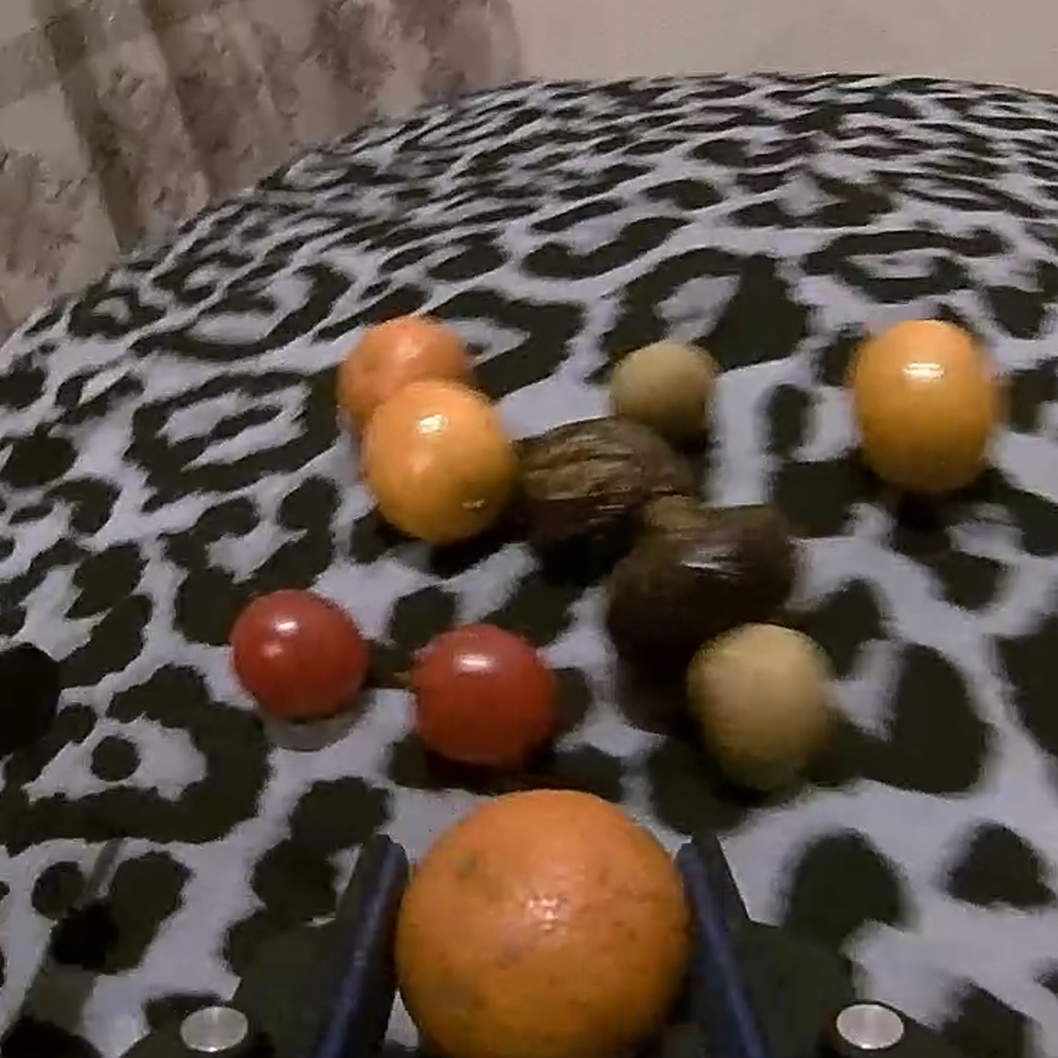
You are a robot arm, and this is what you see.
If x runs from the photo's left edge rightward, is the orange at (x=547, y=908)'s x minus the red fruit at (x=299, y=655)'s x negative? No.
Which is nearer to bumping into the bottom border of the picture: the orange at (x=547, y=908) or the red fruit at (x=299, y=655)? The orange.
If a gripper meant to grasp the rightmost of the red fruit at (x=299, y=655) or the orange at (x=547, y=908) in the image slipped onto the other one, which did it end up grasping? The red fruit.
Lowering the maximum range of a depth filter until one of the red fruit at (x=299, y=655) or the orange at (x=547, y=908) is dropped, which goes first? The red fruit.
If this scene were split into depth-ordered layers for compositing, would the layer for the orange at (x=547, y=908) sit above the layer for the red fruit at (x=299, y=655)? Yes.
